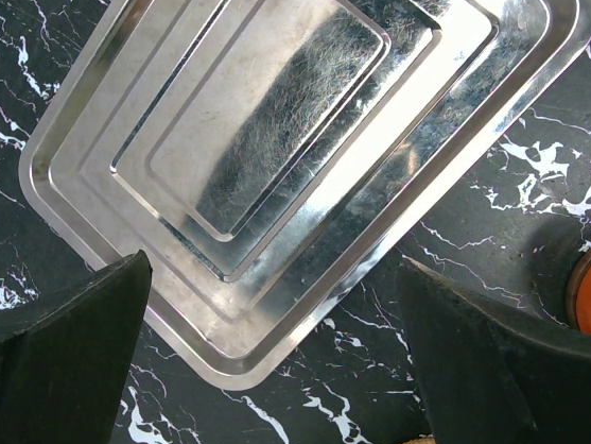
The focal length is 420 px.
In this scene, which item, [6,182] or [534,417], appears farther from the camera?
[6,182]

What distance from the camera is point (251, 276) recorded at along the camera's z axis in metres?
0.301

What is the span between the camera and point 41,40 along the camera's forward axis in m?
0.314

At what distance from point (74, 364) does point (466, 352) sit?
9.0 centimetres

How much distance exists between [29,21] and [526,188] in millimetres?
382

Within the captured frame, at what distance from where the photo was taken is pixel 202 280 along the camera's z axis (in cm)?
31.0

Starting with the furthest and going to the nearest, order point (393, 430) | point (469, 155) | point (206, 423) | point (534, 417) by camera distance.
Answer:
point (206, 423), point (393, 430), point (469, 155), point (534, 417)

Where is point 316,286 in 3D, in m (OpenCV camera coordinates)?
(0.014, 0.044, 0.290)

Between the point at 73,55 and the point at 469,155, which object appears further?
the point at 73,55

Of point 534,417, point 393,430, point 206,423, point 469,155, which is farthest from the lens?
point 206,423

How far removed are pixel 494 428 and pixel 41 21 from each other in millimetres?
385

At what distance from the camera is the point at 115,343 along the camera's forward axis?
0.385 feet

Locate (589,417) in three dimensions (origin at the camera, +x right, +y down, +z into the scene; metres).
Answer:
(0.041, 0.027, 0.060)

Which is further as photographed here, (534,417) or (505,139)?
(505,139)

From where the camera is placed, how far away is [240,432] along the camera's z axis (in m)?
0.321

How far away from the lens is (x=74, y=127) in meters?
0.315

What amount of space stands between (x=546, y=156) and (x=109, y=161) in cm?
29.9

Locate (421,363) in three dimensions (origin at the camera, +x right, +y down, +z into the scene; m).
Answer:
(0.037, 0.042, 0.125)

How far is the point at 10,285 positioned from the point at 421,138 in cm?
35.8

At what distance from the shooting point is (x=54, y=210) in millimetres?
321

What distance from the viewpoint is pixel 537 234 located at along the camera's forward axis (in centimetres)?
25.8

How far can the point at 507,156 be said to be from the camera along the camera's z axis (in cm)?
25.5

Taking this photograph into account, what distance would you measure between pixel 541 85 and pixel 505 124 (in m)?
0.028
